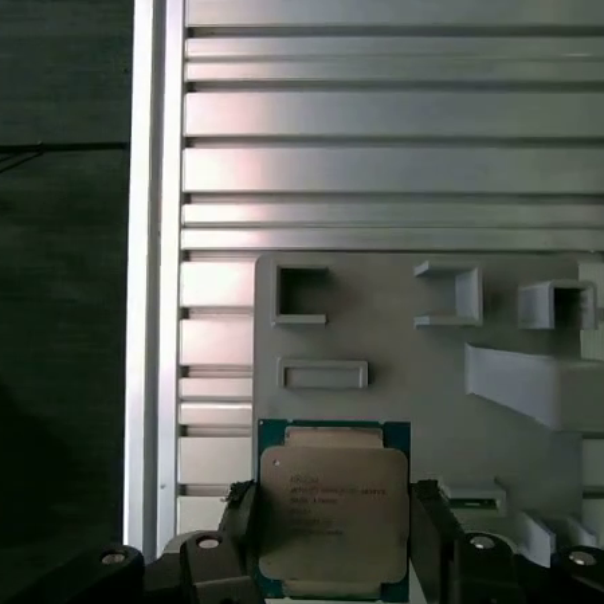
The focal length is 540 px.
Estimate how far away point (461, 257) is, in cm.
36.1
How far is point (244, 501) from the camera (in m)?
0.142
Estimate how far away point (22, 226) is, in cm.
122.9
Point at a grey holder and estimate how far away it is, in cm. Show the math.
Pixel: (561, 304)
Edges: (518, 304), (596, 304)
Size in the image = 596 - 518 = 78 px
Actual size ≈ 4.7 cm
Distance = focal length * actual size / size in the image = 540 * 4.7 / 78 = 32.5 cm
